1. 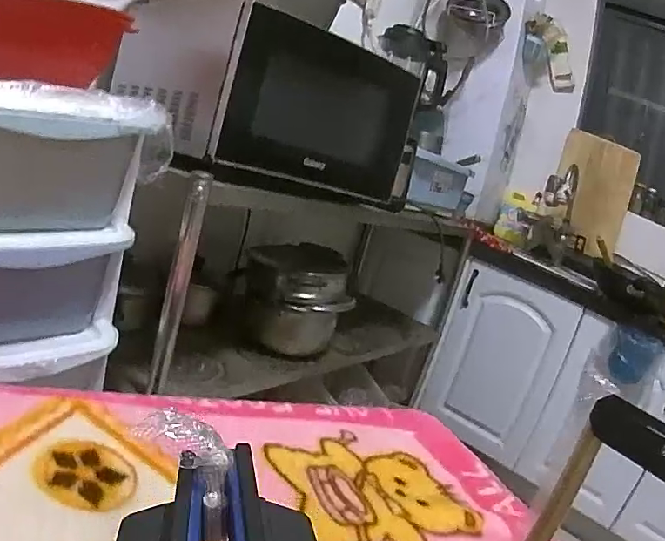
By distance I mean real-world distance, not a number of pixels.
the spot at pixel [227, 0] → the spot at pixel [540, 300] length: 1262 mm.
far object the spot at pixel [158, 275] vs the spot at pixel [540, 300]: The spot at pixel [540, 300].
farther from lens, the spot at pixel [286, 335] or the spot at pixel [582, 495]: The spot at pixel [582, 495].
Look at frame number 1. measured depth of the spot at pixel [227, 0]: 738 mm.
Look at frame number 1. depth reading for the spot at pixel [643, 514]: 1379 mm.
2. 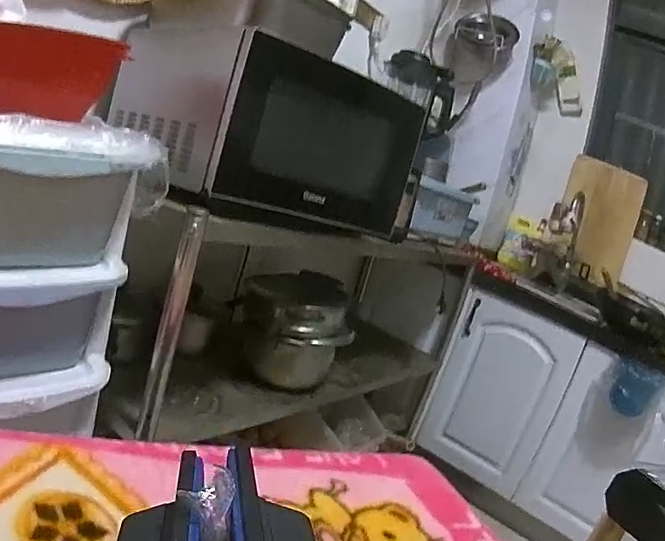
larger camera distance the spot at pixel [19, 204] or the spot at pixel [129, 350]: The spot at pixel [129, 350].
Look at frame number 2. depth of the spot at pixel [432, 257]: 1361 mm.
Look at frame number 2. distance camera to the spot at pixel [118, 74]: 877 mm.
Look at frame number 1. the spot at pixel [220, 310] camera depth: 1165 mm.
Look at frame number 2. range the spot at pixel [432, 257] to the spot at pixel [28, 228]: 1012 mm.
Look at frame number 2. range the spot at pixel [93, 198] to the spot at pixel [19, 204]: 100 mm.
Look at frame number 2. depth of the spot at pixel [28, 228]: 547 mm.
